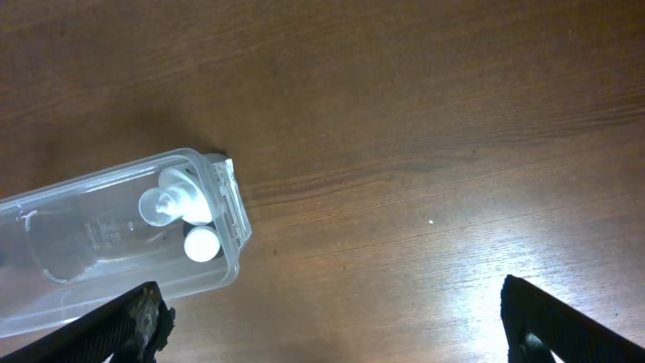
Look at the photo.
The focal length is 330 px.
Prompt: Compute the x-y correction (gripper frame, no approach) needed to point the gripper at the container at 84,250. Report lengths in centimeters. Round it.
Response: Move the gripper 31 cm to the left and 19 cm down.

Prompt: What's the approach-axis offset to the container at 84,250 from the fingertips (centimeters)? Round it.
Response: 27 cm forward.

